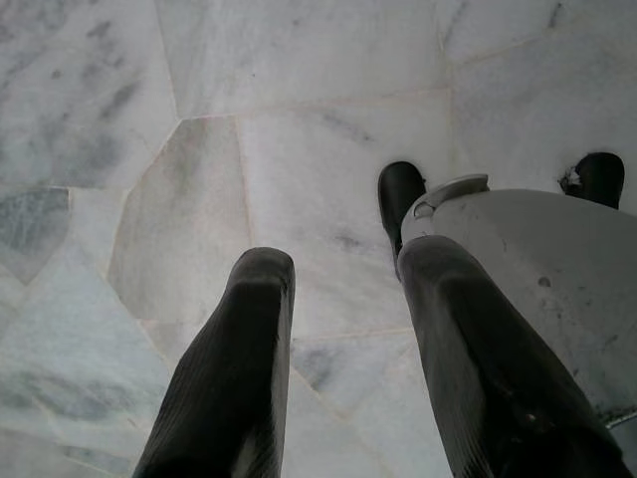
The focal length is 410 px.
depth of the spot at (502, 101)
In cm, please. -> Estimated at 56.5 cm.
Of the two, the spot at (153, 396) and the marble floor at (299, 119), which is closest to the camera? -> The nearer one is the marble floor at (299, 119).
how far away is the spot at (338, 259) from the camera in this shot
In cm, please. -> Depth: 63.4 cm.
